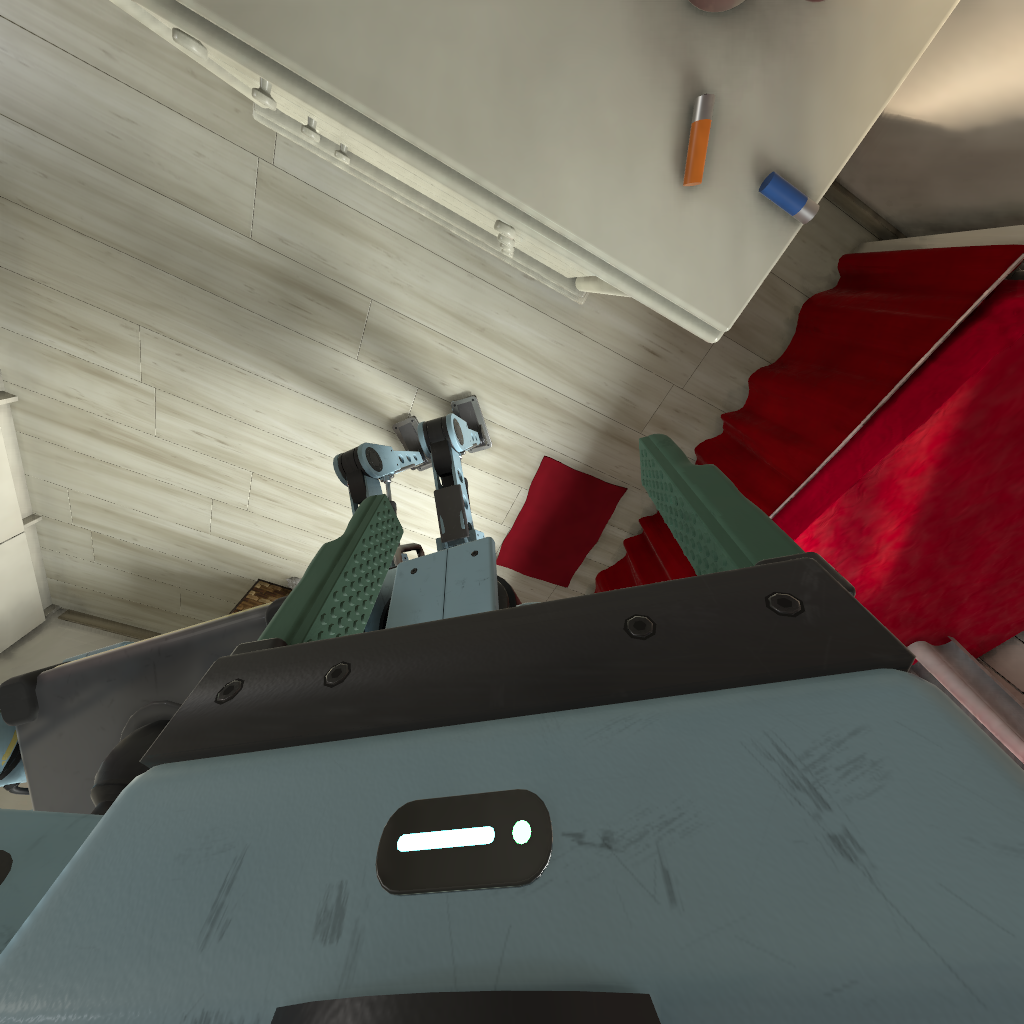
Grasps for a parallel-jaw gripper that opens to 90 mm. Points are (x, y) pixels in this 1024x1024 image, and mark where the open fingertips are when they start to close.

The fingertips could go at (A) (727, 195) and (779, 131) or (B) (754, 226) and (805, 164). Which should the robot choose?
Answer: B

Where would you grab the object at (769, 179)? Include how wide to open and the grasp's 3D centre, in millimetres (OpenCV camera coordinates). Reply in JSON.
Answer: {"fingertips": [[767, 224], [804, 175]], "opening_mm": 37, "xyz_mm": [226, -258, 313]}

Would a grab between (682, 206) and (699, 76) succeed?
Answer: Yes

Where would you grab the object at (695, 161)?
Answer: [[672, 148], [717, 143]]

